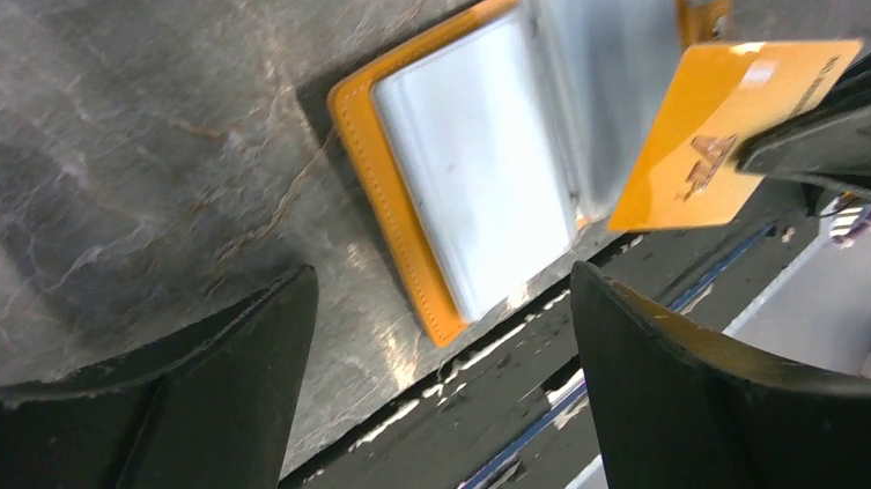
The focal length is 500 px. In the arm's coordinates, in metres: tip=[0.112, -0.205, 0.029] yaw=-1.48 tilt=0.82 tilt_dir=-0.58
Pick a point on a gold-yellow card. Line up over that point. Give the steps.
Gold-yellow card: pixel (744, 84)
Where the gripper would land: (412, 259)
Error right in the image ≈ 0.086 m
Error up in the image ≈ 0.054 m
Image right, in the arm's axes = (cos(yaw), sin(yaw)) = (cos(-1.48), sin(-1.48)) = (0.091, -0.996)
Image up, in the arm's axes = (-sin(yaw), cos(yaw)) = (0.996, 0.091)
Move = error right × image right + error up × image up = 0.086 × (0.091, -0.996) + 0.054 × (0.996, 0.091) = (0.062, -0.081) m
Goal = tip + move = (0.112, -0.205) + (0.062, -0.081) = (0.174, -0.286) m
Length of the move = √(0.062² + (-0.081)²) = 0.102 m
Lined up to begin with (within 0.02 m)? 0.102 ≥ 0.02, so no
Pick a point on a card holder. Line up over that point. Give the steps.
Card holder: pixel (478, 226)
Where the gripper would land: (412, 259)
Error right in the image ≈ 0.024 m
Error up in the image ≈ 0.008 m
Image right, in the arm's axes = (cos(yaw), sin(yaw)) = (cos(-1.48), sin(-1.48)) = (0.091, -0.996)
Image up, in the arm's axes = (-sin(yaw), cos(yaw)) = (0.996, 0.091)
Move = error right × image right + error up × image up = 0.024 × (0.091, -0.996) + 0.008 × (0.996, 0.091) = (0.010, -0.023) m
Goal = tip + move = (0.112, -0.205) + (0.010, -0.023) = (0.122, -0.228) m
Length of the move = √(0.010² + (-0.023)²) = 0.025 m
Lined up to begin with (within 0.02 m)? 0.025 ≥ 0.02, so no
